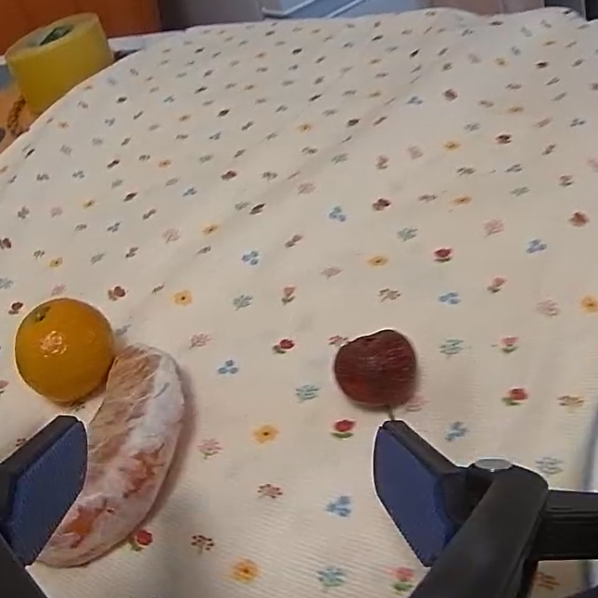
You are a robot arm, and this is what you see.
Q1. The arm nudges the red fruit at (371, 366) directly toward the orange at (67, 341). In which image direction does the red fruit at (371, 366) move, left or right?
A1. left

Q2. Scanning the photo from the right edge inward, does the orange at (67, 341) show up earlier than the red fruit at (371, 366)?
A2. no

